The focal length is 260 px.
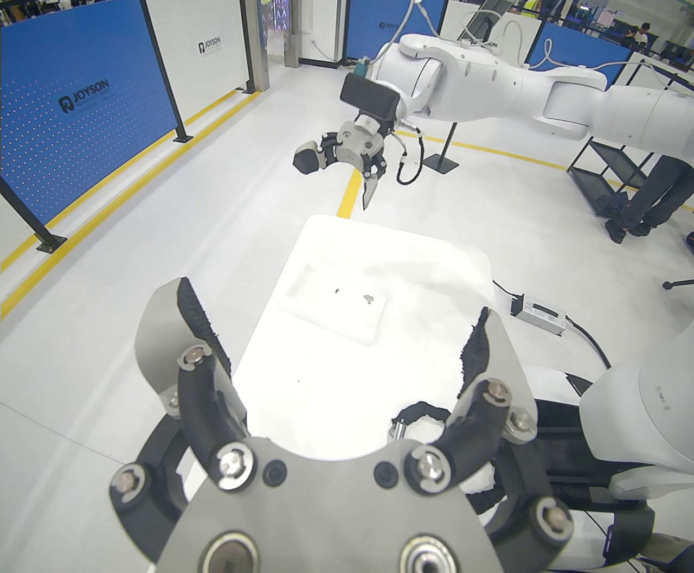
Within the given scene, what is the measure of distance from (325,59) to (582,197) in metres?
4.24

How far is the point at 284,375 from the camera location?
55.6 centimetres

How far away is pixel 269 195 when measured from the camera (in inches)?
77.70

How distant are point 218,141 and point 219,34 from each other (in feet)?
3.82

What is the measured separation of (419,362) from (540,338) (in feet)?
4.01

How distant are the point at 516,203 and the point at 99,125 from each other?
3.23m

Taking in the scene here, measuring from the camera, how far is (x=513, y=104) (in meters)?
0.41

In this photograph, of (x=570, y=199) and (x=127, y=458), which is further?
(x=570, y=199)

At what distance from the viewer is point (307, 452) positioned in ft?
1.55

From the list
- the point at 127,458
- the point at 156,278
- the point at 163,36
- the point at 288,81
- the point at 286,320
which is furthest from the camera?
the point at 288,81

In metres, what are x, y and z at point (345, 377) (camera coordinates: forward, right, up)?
(0.563, 0.030, -0.187)

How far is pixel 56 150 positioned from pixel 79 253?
2.111 ft

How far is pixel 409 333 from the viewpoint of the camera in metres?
0.64

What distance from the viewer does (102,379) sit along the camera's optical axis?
1100 millimetres

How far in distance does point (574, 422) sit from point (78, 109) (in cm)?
295.7

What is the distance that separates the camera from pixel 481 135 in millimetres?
2948

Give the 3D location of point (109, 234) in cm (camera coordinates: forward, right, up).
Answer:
(164.8, -147.2, 37.9)

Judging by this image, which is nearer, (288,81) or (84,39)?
(84,39)

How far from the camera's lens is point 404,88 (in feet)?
1.31

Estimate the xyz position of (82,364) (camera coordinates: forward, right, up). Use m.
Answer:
(1.130, -1.150, -0.338)

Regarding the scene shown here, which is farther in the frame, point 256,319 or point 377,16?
point 377,16

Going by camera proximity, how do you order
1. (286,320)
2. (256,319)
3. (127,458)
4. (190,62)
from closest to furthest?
1. (286,320)
2. (127,458)
3. (256,319)
4. (190,62)

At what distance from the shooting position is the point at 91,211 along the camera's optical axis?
1.77 m
